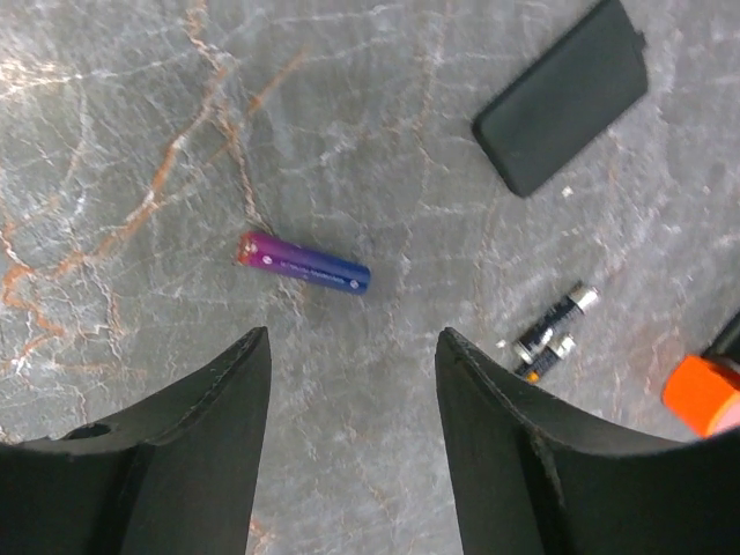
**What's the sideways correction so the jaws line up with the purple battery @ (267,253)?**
Left: 2.6 cm

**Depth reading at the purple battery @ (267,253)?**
15.2 cm

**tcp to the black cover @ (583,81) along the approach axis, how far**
6.6 cm

